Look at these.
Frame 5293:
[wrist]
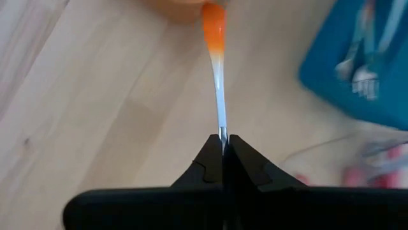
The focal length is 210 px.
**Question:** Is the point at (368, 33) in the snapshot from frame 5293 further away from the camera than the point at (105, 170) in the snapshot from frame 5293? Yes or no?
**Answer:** yes

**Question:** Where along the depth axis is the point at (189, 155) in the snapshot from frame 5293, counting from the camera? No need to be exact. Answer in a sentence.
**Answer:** The z-distance from the camera to the point at (189, 155) in the snapshot from frame 5293 is 23 cm.

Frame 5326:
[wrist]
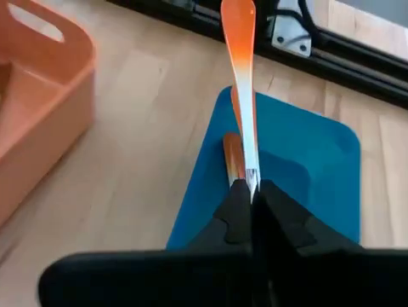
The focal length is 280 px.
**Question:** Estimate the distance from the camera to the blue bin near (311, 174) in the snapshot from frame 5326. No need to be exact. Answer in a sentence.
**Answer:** Along the camera's viewing axis, the blue bin near (311, 174) in the snapshot from frame 5326 is 27 cm out.

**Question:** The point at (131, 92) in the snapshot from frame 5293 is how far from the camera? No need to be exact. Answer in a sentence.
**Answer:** Relative to the camera, the point at (131, 92) in the snapshot from frame 5293 sits at a depth of 22 cm.

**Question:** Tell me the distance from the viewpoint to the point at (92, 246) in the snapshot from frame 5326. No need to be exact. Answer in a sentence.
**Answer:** From the lens, the point at (92, 246) in the snapshot from frame 5326 is about 22 cm away.

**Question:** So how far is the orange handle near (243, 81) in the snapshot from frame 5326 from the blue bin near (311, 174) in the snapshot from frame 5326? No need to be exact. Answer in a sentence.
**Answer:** The direct distance between the orange handle near (243, 81) in the snapshot from frame 5326 and the blue bin near (311, 174) in the snapshot from frame 5326 works out to 17 cm.

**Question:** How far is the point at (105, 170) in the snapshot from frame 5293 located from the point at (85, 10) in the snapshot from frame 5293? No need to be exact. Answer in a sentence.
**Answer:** As the crow flies, the point at (105, 170) in the snapshot from frame 5293 to the point at (85, 10) in the snapshot from frame 5293 is 17 cm.

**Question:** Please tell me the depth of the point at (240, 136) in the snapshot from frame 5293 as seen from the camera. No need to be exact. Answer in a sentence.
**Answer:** The point at (240, 136) in the snapshot from frame 5293 sits 24 cm from the camera.

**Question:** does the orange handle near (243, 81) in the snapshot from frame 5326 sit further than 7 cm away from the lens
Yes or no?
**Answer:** yes

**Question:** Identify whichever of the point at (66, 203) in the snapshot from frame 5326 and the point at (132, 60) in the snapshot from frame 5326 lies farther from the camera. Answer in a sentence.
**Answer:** In terms of distance to the camera, between the point at (66, 203) in the snapshot from frame 5326 and the point at (132, 60) in the snapshot from frame 5326 the larger belongs to the point at (132, 60) in the snapshot from frame 5326.

